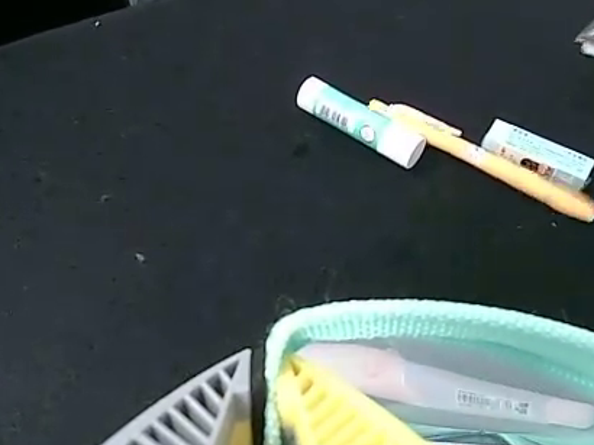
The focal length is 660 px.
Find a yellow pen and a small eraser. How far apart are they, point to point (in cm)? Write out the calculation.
Yellow pen: at (442, 135), depth ≈ 32.3 cm
Small eraser: at (545, 157), depth ≈ 31.6 cm
Offset in the image plane ≈ 4.9 cm
Depth offset = 32.3 − 31.6 = 0.7 cm
Straight-line distance = √(offset in the image plane² + depth offset²) = √(4.9² + 0.7²) = 4.9 cm
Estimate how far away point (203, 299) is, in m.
0.306
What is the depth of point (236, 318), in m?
0.303
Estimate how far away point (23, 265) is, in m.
0.315
